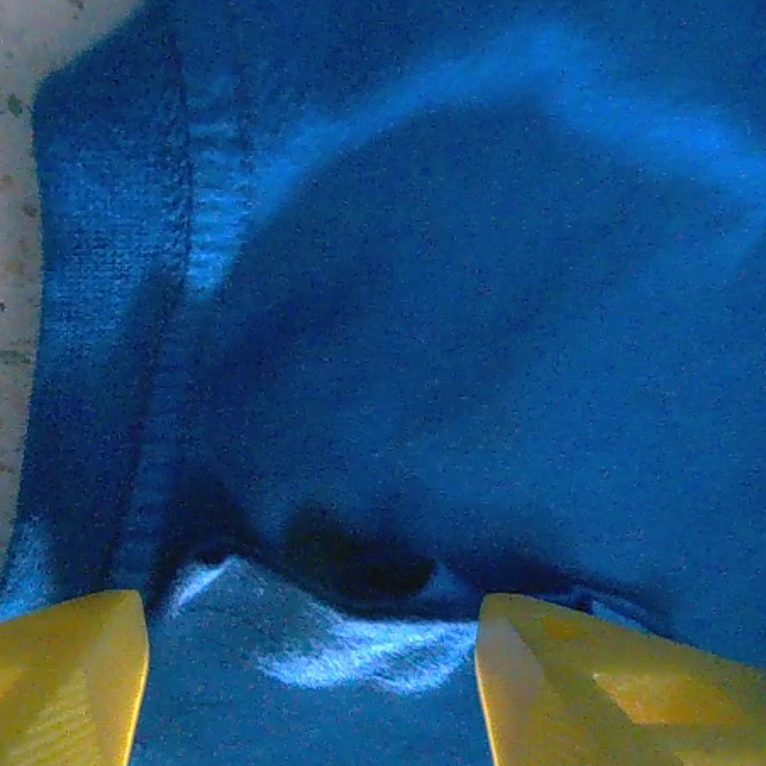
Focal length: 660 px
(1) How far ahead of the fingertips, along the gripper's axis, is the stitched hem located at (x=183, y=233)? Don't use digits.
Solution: one centimetre
